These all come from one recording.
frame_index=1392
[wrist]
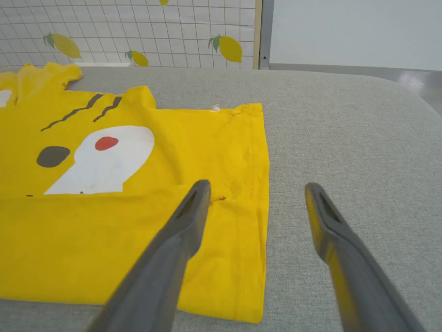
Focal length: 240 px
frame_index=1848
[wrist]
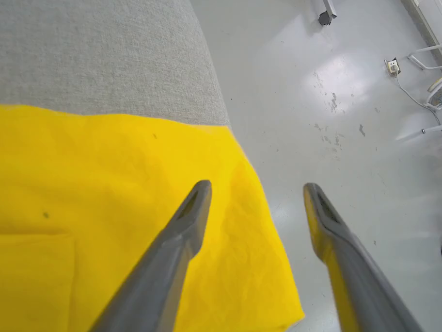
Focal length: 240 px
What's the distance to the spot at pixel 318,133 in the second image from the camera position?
86.4 cm, roughly.
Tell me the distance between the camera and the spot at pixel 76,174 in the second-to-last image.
Depth: 24.5 cm.
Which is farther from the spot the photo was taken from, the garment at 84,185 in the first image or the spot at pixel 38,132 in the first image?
The farther one is the spot at pixel 38,132 in the first image.
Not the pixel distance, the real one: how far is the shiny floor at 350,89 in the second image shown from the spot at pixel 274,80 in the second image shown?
Roughly 48.7 cm in a straight line.
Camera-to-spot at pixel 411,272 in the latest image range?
Roughly 95.1 cm.
